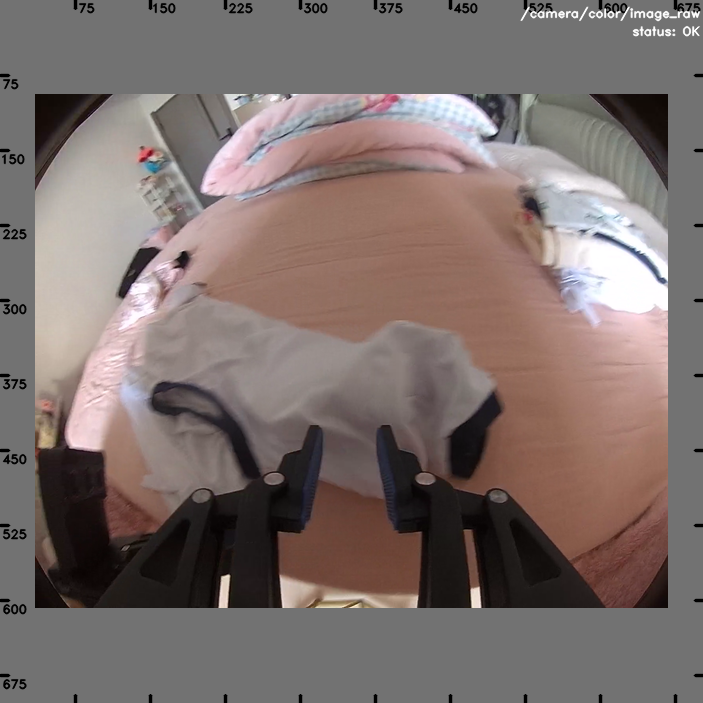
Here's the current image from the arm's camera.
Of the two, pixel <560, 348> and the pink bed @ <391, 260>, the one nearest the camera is pixel <560, 348>.
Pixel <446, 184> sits 407 millimetres from the camera.
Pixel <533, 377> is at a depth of 165 millimetres.
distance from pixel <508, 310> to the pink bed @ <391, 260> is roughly 155 millimetres
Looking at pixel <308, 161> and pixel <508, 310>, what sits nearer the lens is pixel <508, 310>.
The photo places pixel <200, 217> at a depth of 955 millimetres.
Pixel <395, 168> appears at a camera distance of 544 millimetres.
